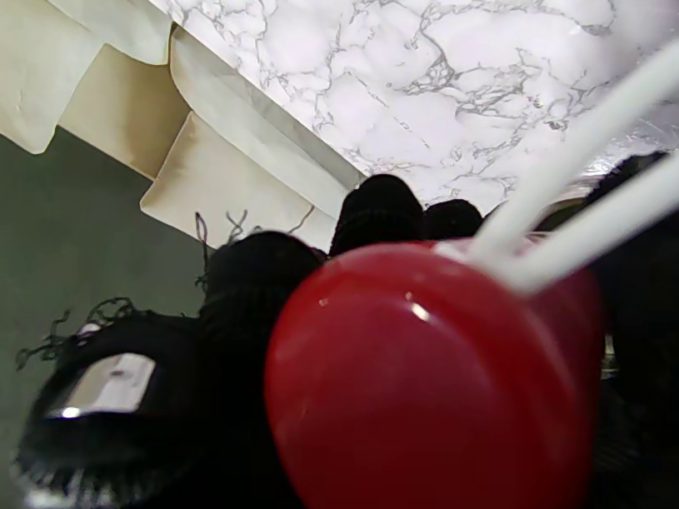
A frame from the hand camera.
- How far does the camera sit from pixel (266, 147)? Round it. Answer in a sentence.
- It's 0.67 m away.
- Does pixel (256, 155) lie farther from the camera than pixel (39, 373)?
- yep
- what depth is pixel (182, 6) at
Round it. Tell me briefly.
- Roughly 0.40 m from the viewpoint.
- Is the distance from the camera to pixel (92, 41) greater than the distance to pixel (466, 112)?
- yep
